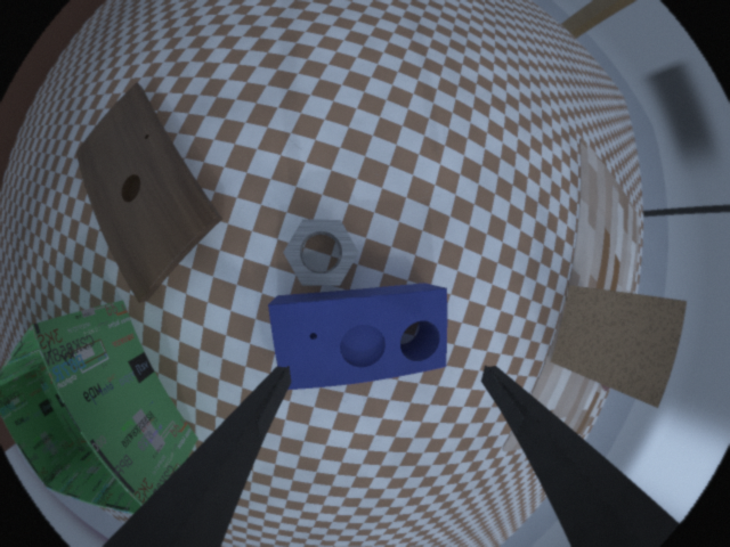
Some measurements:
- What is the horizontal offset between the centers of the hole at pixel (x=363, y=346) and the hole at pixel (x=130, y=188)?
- 202 mm
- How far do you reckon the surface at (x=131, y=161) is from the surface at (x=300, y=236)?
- 157 mm
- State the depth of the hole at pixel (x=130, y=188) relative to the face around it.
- 11 mm
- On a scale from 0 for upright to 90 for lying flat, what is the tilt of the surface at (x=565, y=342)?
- 0 degrees
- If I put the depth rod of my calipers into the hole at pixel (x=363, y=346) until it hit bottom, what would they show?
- 5 mm
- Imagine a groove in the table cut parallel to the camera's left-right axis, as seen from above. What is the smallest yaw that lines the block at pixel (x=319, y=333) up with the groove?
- 4 degrees
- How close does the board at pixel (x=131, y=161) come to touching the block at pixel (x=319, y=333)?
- 65 mm
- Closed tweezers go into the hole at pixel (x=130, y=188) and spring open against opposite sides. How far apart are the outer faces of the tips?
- 22 mm
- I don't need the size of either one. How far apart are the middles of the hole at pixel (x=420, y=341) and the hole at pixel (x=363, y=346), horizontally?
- 35 mm
